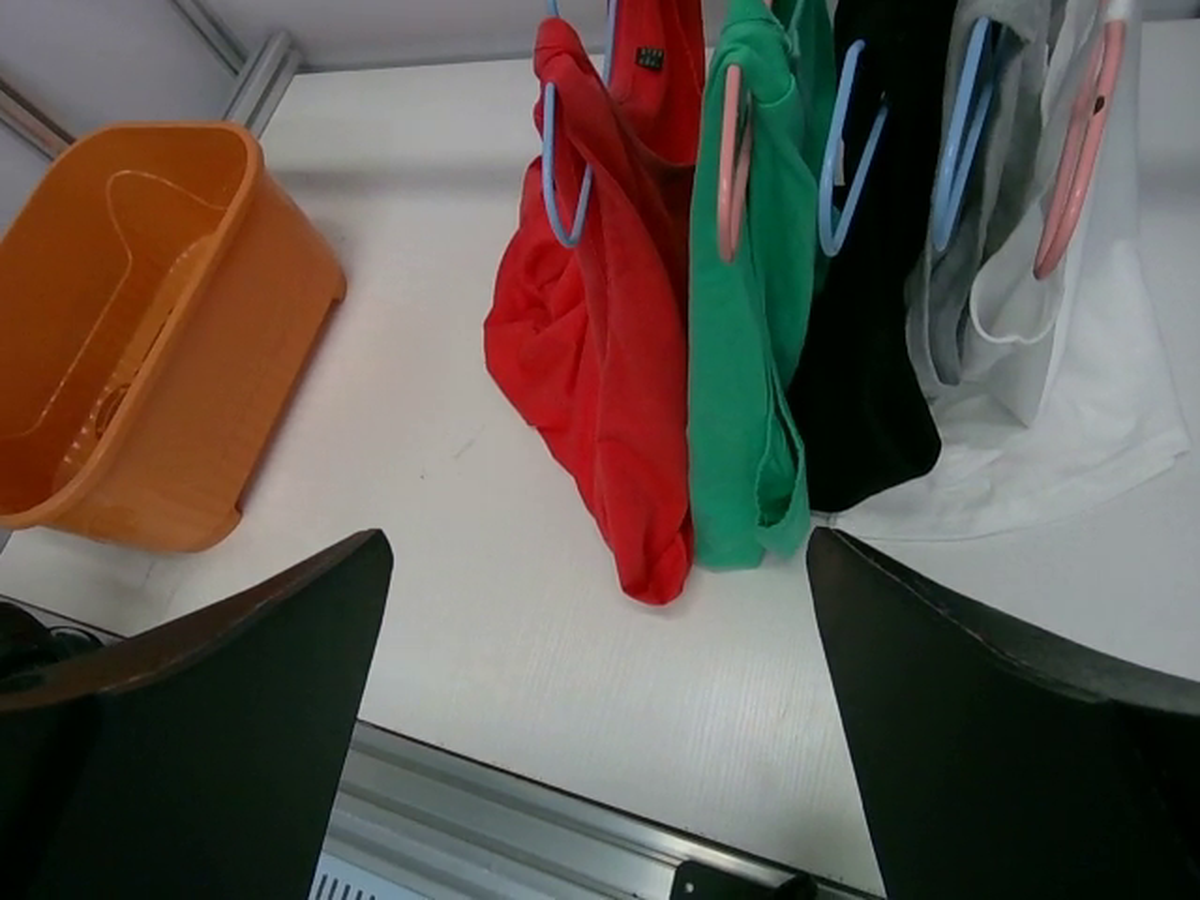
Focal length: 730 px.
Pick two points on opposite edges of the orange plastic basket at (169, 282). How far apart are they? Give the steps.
True size ≈ 39.6 cm
Edges: (172, 124), (172, 550)
Size in the image = 550 - 124 = 426 px
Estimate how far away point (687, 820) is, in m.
0.474
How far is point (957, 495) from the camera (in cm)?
49.3
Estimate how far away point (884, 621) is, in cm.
11.2
